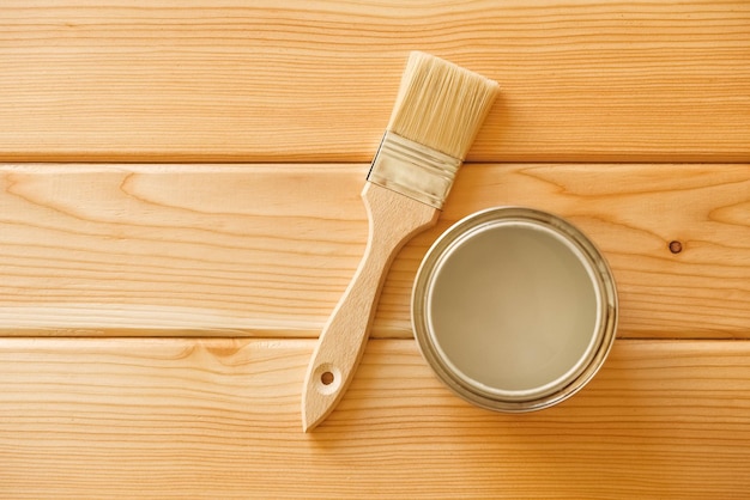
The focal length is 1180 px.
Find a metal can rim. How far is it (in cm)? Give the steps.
Position in the image: (603, 306)
Opposite edges: (425, 357), (608, 263)
Apparent size = √((608 − 425)² + (357 − 263)²) = 206 px
Real size ≈ 10.8 cm
Depth = focal length × real size ÷ apparent size = 1180 × 10.8 ÷ 206 = 61.9 cm
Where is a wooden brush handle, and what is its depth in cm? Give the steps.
Position in the image: (360, 299)
Opposite edges: (304, 428), (403, 196)
Apparent size = √((403 − 304)² + (428 − 196)²) = 252 px
Real size ≈ 14.0 cm
Depth = focal length × real size ÷ apparent size = 1180 × 14.0 ÷ 252 = 65.6 cm
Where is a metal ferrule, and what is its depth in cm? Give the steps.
Position in the image: (413, 170)
Opposite edges: (375, 154), (452, 184)
Apparent size = √((452 − 375)² + (184 − 154)²) = 83 px
Real size ≈ 4.6 cm
Depth = focal length × real size ÷ apparent size = 1180 × 4.6 ÷ 83 = 65.4 cm
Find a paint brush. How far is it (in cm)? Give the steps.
Position in the image: (399, 206)
Opposite edges: (306, 428), (457, 66)
Apparent size = √((457 − 306)² + (428 − 66)²) = 392 px
Real size ≈ 21.8 cm
Depth = focal length × real size ÷ apparent size = 1180 × 21.8 ÷ 392 = 65.6 cm
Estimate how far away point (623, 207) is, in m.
0.661
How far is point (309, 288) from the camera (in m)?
0.664
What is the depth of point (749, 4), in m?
0.671
